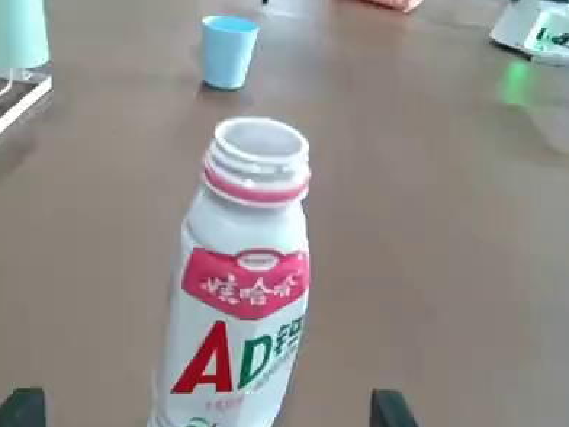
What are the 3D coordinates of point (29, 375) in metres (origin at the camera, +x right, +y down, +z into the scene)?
(-0.155, 0.099, 0.331)

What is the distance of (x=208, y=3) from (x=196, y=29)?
0.203 m

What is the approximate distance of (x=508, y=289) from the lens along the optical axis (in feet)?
1.646

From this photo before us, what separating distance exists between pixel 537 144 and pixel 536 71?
0.411 metres

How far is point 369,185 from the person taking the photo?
61.9cm

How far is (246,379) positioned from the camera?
0.240 metres

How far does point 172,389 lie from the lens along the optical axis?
252mm

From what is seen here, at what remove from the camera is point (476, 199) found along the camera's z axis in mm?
634

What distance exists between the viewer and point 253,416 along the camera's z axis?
0.850ft

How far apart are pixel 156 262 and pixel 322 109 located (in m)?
0.412

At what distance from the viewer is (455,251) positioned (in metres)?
0.537

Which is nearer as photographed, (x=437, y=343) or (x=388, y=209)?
(x=437, y=343)

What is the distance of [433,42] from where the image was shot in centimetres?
120.0

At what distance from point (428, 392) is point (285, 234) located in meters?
0.228

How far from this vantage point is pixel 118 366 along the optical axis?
351 mm

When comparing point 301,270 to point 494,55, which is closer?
point 301,270

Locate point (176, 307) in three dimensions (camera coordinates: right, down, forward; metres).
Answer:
(-0.045, 0.039, 0.233)

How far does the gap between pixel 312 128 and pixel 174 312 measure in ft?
1.677

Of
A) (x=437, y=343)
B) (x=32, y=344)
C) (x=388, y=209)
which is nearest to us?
(x=32, y=344)

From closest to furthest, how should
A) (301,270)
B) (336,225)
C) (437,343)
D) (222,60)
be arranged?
(301,270)
(437,343)
(336,225)
(222,60)

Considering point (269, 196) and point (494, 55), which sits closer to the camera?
point (269, 196)

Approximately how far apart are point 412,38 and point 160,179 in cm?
82.5

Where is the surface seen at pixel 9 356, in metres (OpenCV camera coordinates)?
(-0.172, 0.090, 0.339)
